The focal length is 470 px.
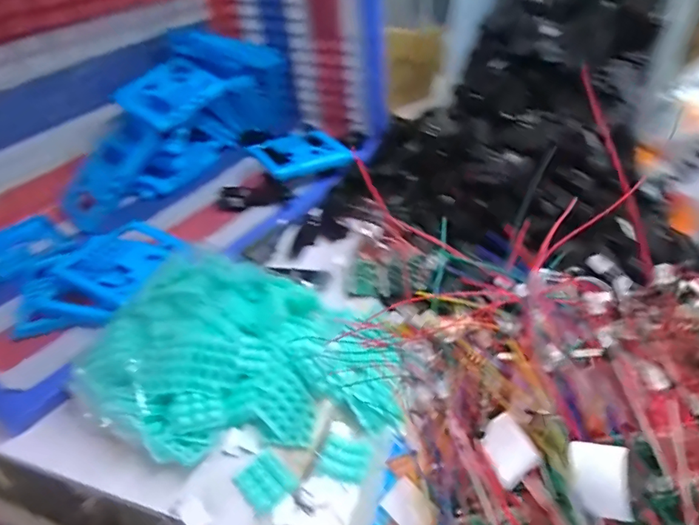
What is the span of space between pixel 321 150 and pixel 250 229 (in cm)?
22.3

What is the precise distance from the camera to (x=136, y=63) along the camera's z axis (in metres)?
0.973

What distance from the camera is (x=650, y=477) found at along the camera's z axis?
20.3 cm

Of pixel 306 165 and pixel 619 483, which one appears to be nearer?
pixel 619 483

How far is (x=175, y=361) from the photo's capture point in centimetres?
53.5

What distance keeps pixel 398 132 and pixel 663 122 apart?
450mm

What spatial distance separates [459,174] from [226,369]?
0.527m

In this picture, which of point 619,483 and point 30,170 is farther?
point 30,170

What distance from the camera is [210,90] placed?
924 millimetres

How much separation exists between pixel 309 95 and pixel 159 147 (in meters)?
0.405

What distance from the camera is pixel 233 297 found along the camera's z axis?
61.5cm

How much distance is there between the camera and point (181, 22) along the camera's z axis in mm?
1018

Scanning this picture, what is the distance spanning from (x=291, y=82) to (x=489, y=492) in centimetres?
101.4

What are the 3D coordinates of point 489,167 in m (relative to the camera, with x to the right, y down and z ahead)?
(0.243, -0.165, 0.814)

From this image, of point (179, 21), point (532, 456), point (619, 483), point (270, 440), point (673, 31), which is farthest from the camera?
point (179, 21)

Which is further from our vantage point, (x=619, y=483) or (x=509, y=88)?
(x=509, y=88)

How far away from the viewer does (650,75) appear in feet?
2.711

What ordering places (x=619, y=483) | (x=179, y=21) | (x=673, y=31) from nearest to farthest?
(x=619, y=483), (x=673, y=31), (x=179, y=21)

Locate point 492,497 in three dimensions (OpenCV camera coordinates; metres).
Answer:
(0.068, 0.112, 0.224)

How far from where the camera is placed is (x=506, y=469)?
221 millimetres

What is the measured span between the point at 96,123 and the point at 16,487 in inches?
25.29

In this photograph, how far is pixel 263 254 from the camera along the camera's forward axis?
761 mm

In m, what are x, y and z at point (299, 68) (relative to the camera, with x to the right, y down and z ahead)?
(-0.113, -0.437, 1.063)
